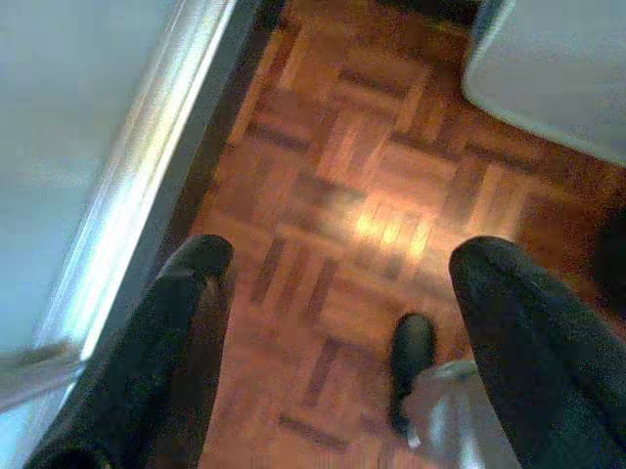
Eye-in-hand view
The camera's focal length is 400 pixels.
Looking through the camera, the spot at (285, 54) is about 714 mm away.
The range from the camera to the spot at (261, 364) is 663 mm.
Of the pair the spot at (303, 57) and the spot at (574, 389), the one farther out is the spot at (303, 57).
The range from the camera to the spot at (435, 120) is 668 mm.
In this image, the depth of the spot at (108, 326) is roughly 574 mm.
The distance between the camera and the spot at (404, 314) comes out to 645 mm.
